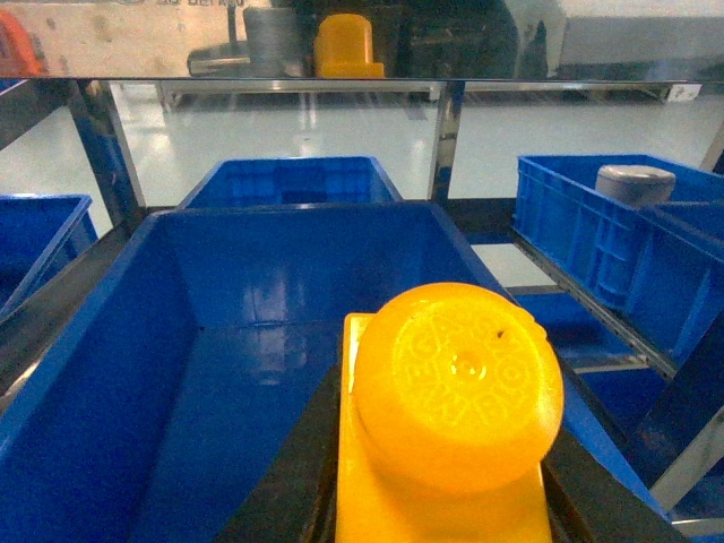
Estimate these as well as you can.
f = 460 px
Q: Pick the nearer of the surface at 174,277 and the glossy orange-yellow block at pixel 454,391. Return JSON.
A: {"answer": "glossy orange-yellow block at pixel 454,391"}
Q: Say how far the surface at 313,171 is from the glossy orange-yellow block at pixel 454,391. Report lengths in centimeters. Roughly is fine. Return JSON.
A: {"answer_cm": 95}
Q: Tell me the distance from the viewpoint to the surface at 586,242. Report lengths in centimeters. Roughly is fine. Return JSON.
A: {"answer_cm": 76}
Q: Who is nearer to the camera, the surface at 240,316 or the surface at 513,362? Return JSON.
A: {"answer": "surface at 513,362"}
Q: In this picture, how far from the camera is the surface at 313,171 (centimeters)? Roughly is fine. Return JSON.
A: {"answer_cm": 96}
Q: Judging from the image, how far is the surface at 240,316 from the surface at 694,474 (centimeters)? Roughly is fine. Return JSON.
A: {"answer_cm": 52}
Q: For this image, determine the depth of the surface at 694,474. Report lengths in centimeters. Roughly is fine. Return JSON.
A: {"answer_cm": 36}
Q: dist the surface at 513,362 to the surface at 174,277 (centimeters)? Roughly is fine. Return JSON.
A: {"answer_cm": 56}
